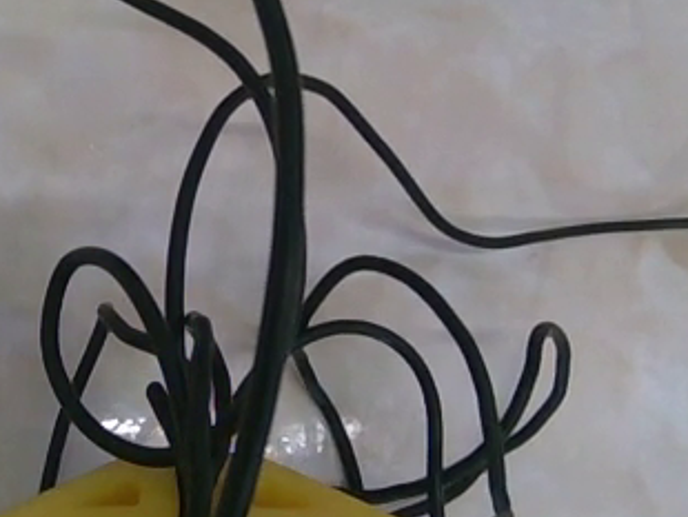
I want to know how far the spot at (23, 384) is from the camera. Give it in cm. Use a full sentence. In camera coordinates, the spot at (23, 384) has a depth of 10.9 centimetres.
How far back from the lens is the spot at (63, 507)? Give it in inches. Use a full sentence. The z-distance from the camera to the spot at (63, 507) is 3.1 inches.
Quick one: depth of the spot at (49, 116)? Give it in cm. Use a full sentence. In camera coordinates, the spot at (49, 116) has a depth of 11.6 centimetres.
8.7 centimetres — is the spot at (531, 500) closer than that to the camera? nope
